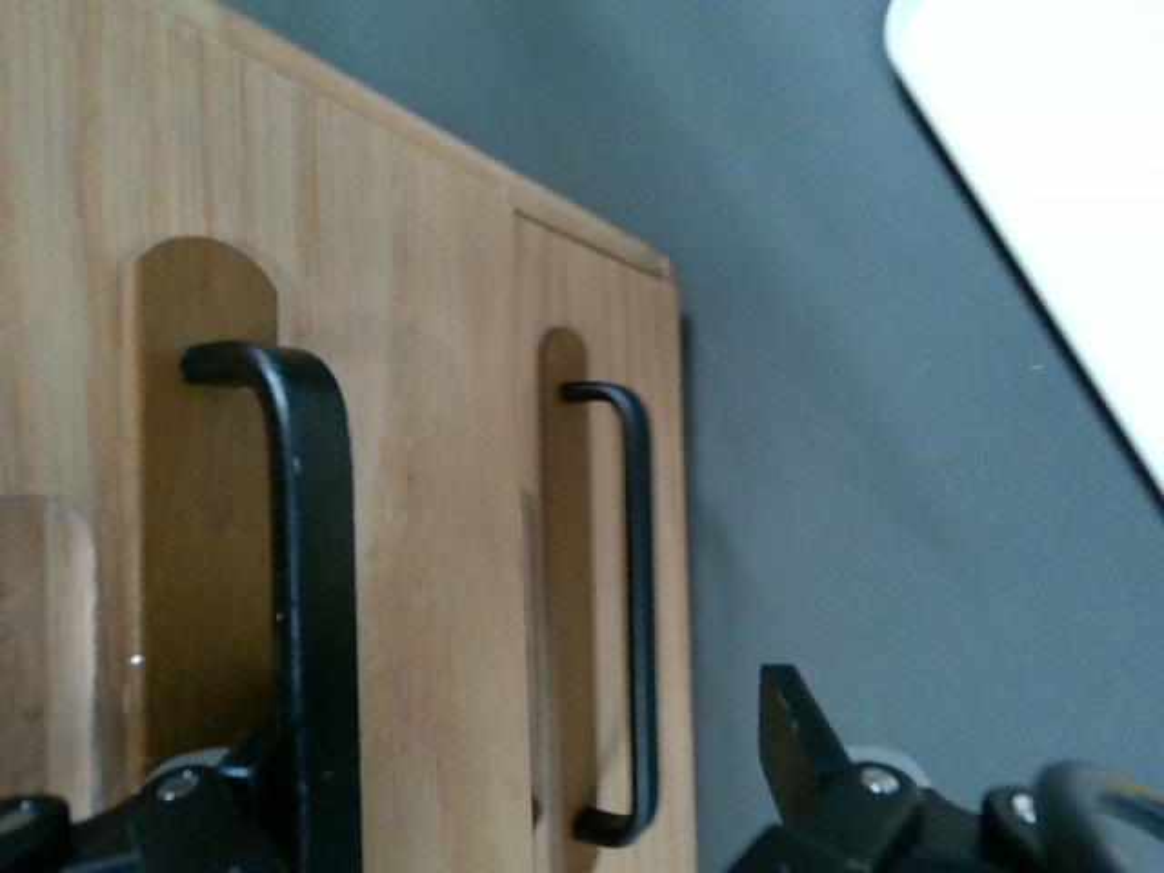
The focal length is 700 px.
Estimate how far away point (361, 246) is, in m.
0.185
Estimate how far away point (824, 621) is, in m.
0.339
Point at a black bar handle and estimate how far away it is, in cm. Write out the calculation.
Location: (293, 382)
Opposite edges: (252, 344), (361, 819)
Size in pixels = √((361 − 252)² + (819 − 344)²) = 487 px
Actual size ≈ 8.8 cm
Depth = focal length × actual size / size in pixels = 700 × 8.8 / 487 = 12.6 cm
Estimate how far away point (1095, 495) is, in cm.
28.5
